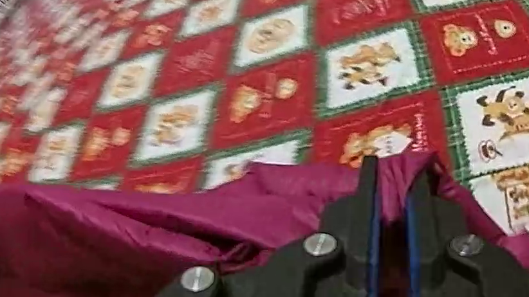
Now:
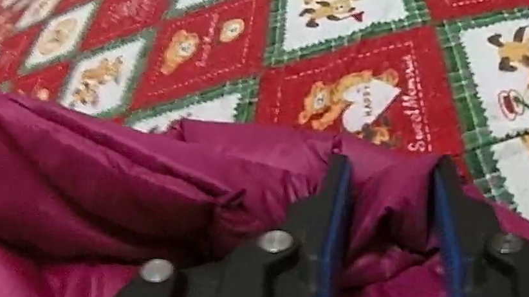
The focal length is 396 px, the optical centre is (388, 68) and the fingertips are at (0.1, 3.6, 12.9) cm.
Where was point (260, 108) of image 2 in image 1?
[314, 152]
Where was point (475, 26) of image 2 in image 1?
[469, 90]
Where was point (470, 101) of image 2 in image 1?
[458, 148]
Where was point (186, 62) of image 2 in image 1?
[252, 113]
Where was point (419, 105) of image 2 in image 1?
[424, 151]
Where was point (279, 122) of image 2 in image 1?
[327, 162]
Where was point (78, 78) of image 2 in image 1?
[156, 121]
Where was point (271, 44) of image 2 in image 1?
[318, 102]
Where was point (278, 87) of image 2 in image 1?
[326, 136]
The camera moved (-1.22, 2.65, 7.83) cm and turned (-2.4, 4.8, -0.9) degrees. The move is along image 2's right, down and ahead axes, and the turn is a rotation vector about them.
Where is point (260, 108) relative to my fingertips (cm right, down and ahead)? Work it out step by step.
Match in image 1: (314, 152)
Lens distortion: small
Corrected for the turn = (314, 152) rotated by (2.4, -4.8, 0.9) degrees = (279, 135)
Shift in y = 135 - 108 = 27 px
Pixels from centre = 135 - 68 = 67 px
Depth = (focal length * move down - pixels from centre * move ahead) / shift = (396 * 2.65 - 67 * 7.83) / 27 = (1049.4 - 524.61) / 27 = 524.79 / 27 = 19.4 cm
Right of the camera ≈ -6.5 cm
Down from the camera ≈ 2.1 cm
Offset = (right, down, depth) - fingertips = (-6.5, 2.1, 19.4) - (0.1, 3.6, 12.9) = (-6.6, -1.5, 6.5) cm
If I closed now, would that point be between the fingertips? no
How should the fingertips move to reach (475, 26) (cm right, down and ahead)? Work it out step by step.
Match in image 1: (469, 90)
Lens distortion: small
Corrected for the turn = (469, 90) rotated by (2.4, -4.8, 0.9) degrees = (435, 74)
Shift in y = 74 - 26 = 48 px
Pixels from centre = 74 - 68 = 6 px
Depth = (focal length * move down - pixels from centre * move ahead) / shift = (396 * 2.65 - 6 * 7.83) / 48 = (1049.4 - 46.98) / 48 = 1002.42 / 48 = 20.9 cm
Right of the camera ≈ 4.7 cm
Down from the camera ≈ -2.3 cm
Offset = (right, down, depth) - fingertips = (4.7, -2.3, 20.9) - (0.1, 3.6, 12.9) = (4.6, -5.9, 8.0) cm
If I closed now, would that point be between the fingertips? no
